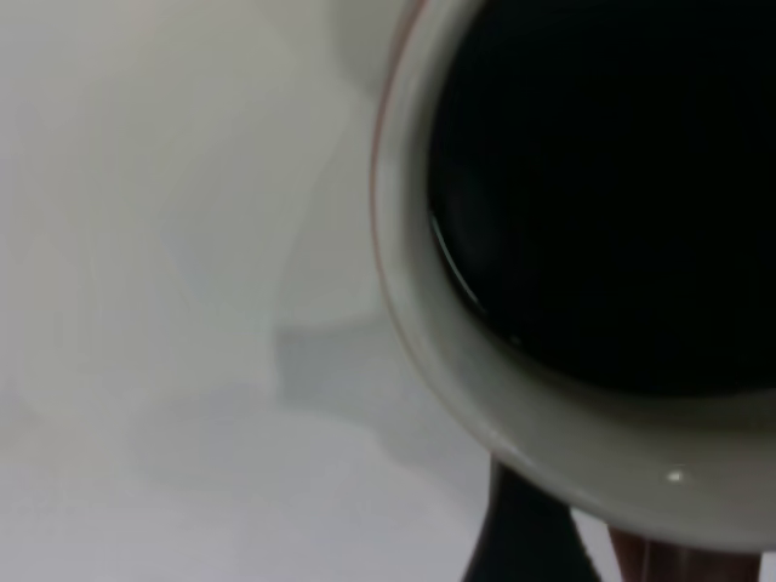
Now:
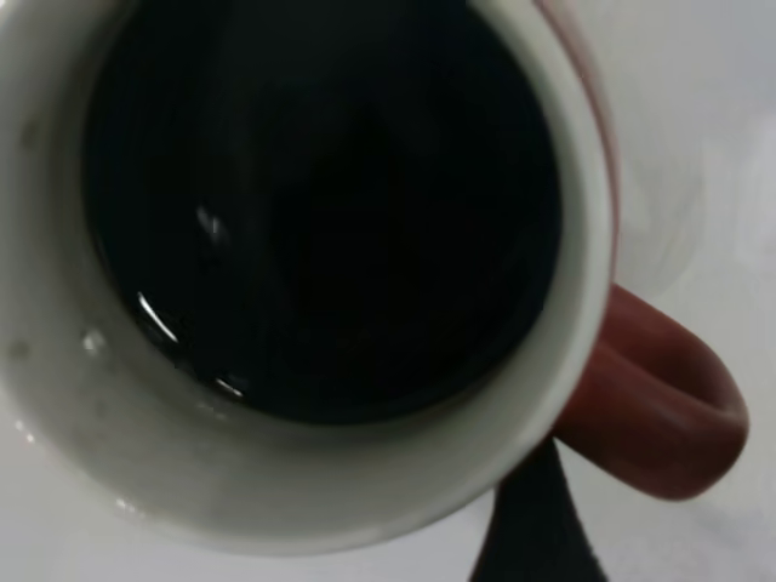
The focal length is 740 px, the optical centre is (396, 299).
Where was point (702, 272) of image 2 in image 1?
out of view
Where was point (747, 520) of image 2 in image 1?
out of view
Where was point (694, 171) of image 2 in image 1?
out of view
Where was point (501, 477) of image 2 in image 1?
on the gripper
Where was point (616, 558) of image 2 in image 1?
out of view
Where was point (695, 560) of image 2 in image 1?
out of view
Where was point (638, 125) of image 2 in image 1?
out of view
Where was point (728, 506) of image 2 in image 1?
out of view
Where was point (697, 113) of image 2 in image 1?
out of view
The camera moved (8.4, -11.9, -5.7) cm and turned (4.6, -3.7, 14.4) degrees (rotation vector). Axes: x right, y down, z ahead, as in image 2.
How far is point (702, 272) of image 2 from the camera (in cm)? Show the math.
In image 1: out of view, so can't triangulate
Depth ≈ 18.5 cm
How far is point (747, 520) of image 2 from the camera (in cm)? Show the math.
In image 1: out of view, so can't triangulate
Depth ≈ 20.4 cm
